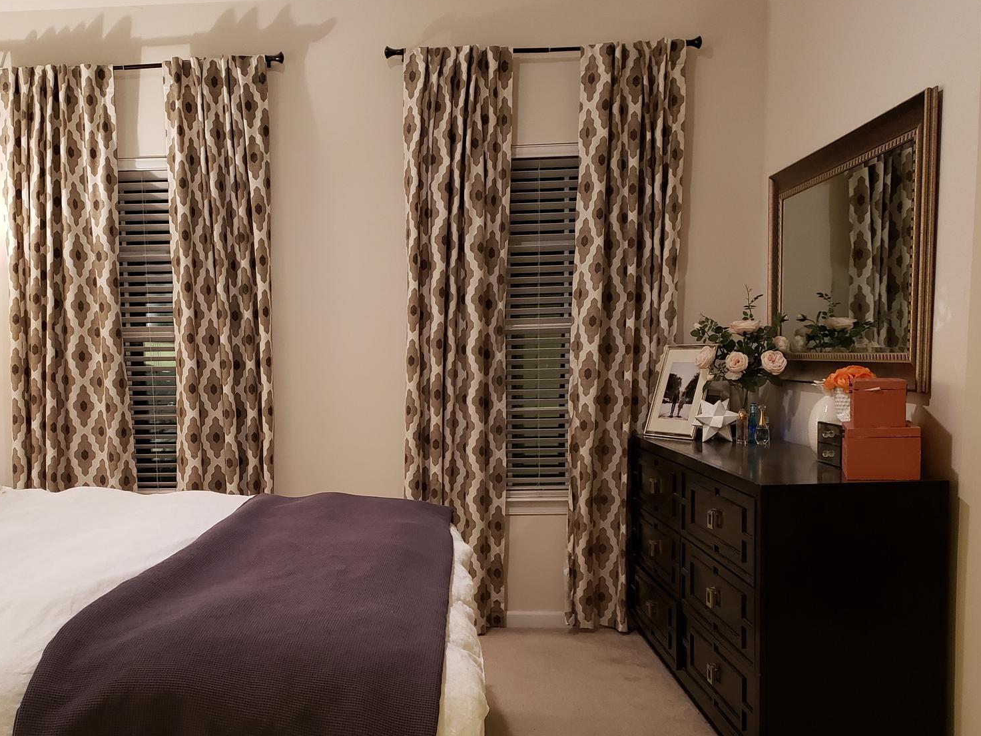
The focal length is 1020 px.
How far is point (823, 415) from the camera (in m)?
3.20
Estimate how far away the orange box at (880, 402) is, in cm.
277.7
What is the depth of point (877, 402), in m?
2.72
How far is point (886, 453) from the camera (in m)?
2.71
